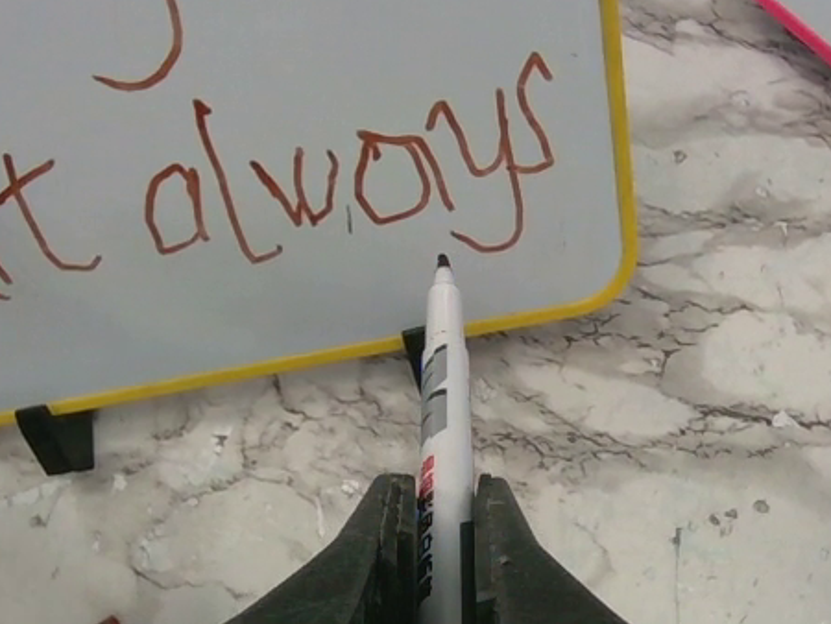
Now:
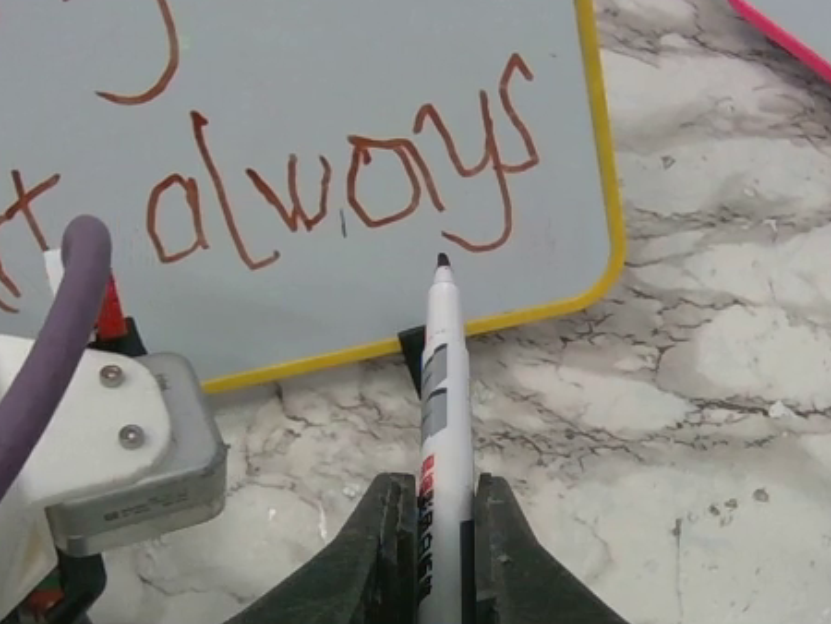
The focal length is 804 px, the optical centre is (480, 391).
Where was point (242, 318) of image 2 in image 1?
[242, 311]
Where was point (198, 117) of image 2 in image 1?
[201, 106]
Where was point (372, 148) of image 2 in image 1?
[382, 144]
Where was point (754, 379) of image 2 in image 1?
[759, 387]
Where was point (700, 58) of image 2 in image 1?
[716, 47]
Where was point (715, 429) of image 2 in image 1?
[718, 437]
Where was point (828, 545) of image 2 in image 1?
[826, 559]
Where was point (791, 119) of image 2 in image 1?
[806, 116]
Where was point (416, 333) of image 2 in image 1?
[418, 332]
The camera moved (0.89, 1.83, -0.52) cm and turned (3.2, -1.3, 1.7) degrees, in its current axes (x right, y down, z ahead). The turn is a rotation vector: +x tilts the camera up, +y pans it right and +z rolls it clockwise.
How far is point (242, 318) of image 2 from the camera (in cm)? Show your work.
Match in image 1: (242, 311)
Lens distortion: small
With the camera's turn undone = (242, 311) rotated by (-3.2, 1.3, -1.7) degrees = (261, 363)
Shift in y = 363 − 318 = 45 px
Pixels from centre = 363 − 391 = -28 px
Depth = (focal length × move down − pixels from centre × move ahead) ÷ shift = (804 × 1.83 − (-28) × (-0.52)) ÷ 45 = (1471.32 − 14.56) ÷ 45 = 1456.76 ÷ 45 = 32.4 cm
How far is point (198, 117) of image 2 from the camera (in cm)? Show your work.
Match in image 1: (201, 106)
Lens distortion: small
With the camera's turn undone = (201, 106) rotated by (-3.2, 1.3, -1.7) degrees = (219, 165)
Shift in y = 165 − 117 = 48 px
Pixels from centre = 165 − 391 = -226 px
Depth = (focal length × move down − pixels from centre × move ahead) ÷ shift = (804 × 1.83 − (-226) × (-0.52)) ÷ 48 = (1471.32 − 117.52) ÷ 48 = 1353.8 ÷ 48 = 28.2 cm
